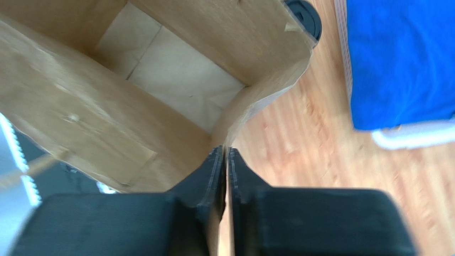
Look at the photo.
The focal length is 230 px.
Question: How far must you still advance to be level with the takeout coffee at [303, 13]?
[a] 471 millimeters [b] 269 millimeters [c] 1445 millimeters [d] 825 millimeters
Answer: b

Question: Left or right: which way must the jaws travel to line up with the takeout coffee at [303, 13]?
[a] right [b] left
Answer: a

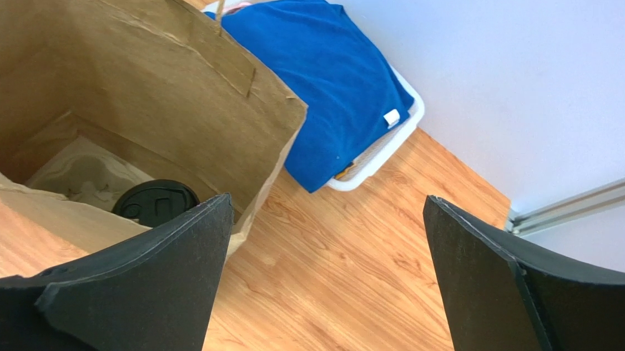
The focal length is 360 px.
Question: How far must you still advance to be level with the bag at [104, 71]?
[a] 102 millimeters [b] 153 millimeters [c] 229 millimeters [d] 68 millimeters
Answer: c

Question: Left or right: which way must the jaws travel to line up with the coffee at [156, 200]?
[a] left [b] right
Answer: a

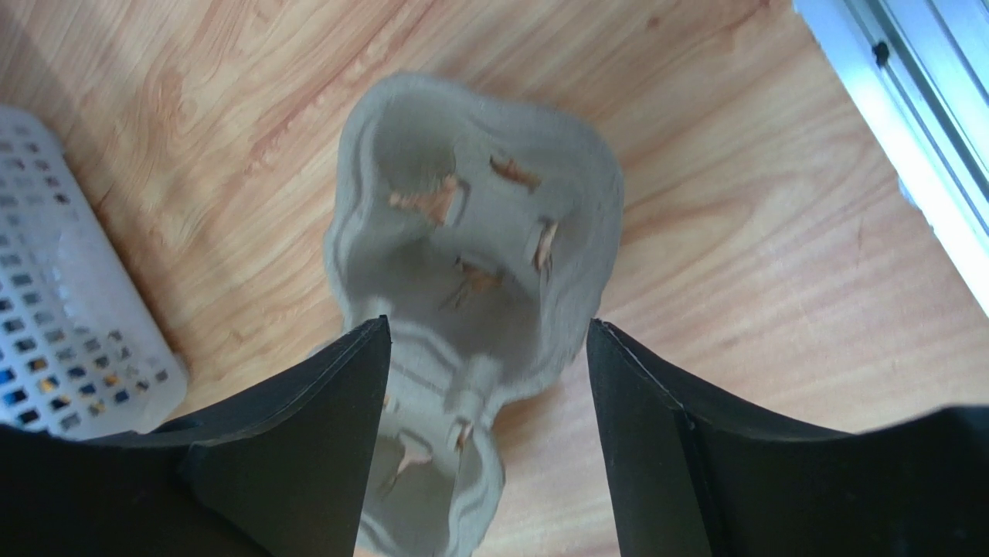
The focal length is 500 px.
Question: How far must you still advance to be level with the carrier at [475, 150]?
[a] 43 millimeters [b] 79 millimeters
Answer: b

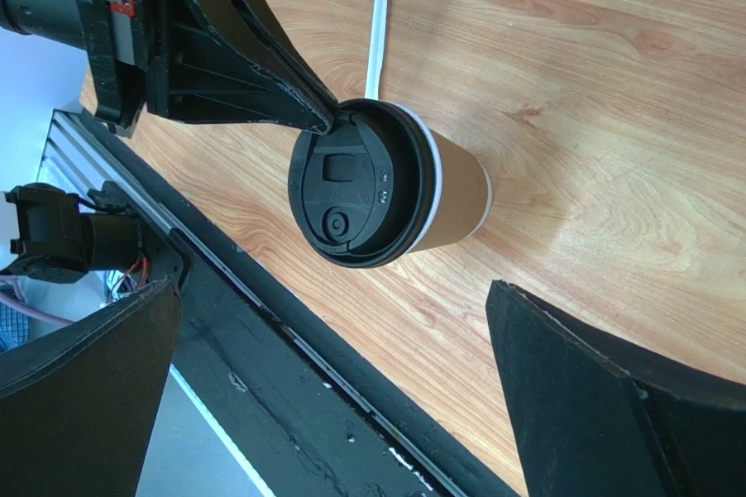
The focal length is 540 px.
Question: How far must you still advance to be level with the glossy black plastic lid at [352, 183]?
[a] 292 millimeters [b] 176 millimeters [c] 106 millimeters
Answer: c

